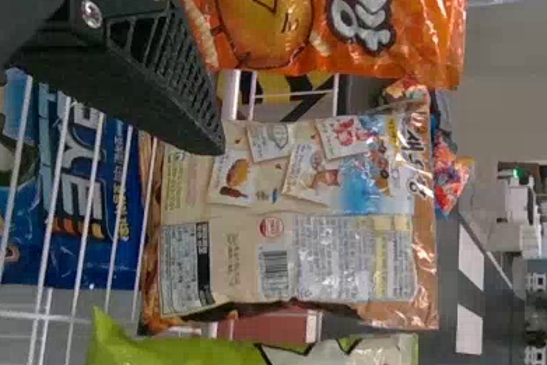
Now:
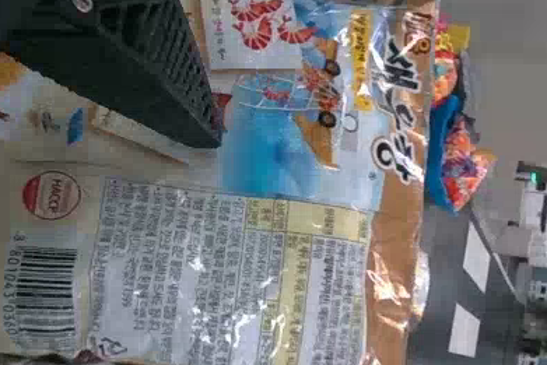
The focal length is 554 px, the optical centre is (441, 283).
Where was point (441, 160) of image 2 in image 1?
hidden
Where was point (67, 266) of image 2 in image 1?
[284, 257]
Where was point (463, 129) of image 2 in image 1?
[442, 142]
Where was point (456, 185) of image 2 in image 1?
[444, 191]
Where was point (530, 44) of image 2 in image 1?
[491, 60]
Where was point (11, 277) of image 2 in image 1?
[262, 265]
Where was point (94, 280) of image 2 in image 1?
[296, 262]
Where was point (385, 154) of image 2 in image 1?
[413, 186]
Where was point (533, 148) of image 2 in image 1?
[508, 150]
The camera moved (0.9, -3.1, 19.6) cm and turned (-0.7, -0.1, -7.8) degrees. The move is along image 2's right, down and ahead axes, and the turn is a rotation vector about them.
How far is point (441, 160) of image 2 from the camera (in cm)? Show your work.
Same point in image 1: hidden, so can't triangulate
Estimated depth ≈ 138.7 cm
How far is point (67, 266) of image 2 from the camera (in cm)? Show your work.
Same point in image 1: (284, 257)
Lens distortion: small
With the camera's turn undone = (284, 257) rotated by (0.7, 0.1, 7.8) degrees = (290, 229)
Shift in x = 290 - 67 = 223 px
Pixels from centre = 290 - 441 = -151 px
Depth = (focal length × move right - pixels from centre × move ahead) / shift = (554 × 0.9 - (-151) × 19.6) / 223 = (498.6 - (-2959.6)) / 223 = 3458.2 / 223 = 15.5 cm
